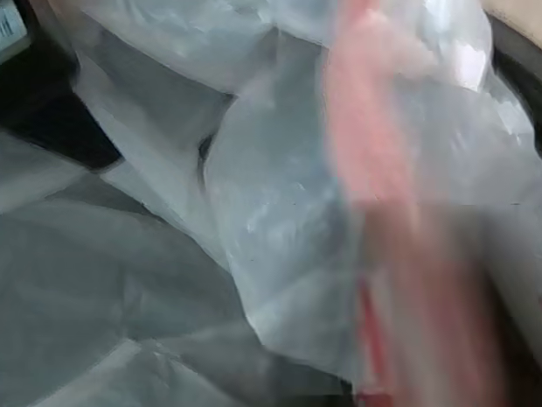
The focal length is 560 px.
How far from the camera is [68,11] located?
0.565 feet

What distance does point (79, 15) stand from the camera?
0.17m

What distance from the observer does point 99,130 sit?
0.21 meters

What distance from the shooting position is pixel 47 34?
144mm

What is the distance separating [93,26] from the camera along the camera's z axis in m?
0.18
